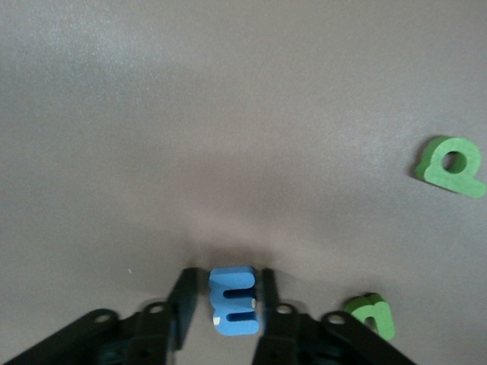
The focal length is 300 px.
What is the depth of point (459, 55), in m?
0.134
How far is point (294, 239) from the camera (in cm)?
15.3
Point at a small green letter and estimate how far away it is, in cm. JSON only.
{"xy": [457, 179], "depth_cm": 13.9}
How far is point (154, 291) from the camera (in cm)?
15.9
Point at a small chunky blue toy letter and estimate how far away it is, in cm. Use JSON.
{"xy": [232, 294], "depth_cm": 15.4}
